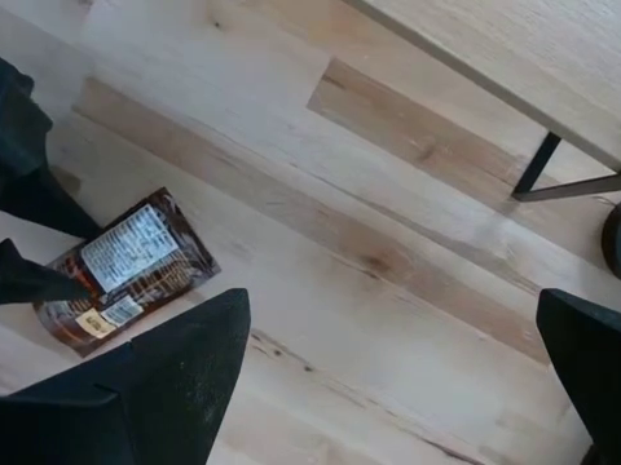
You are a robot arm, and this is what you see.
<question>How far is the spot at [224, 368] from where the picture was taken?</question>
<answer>That's 9.3 centimetres.</answer>
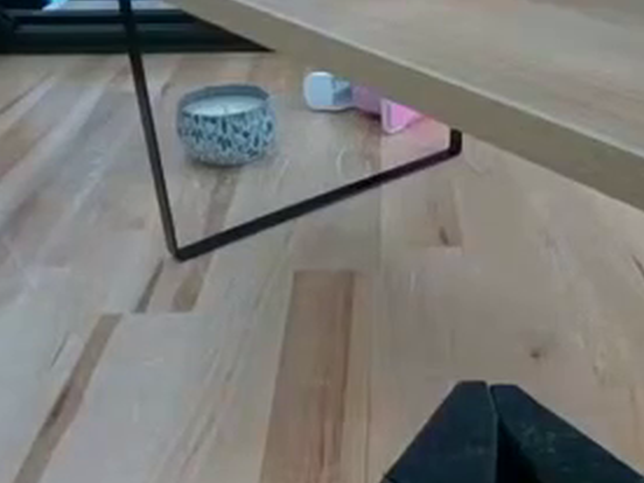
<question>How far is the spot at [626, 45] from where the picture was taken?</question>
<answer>That's 21.8 centimetres.</answer>
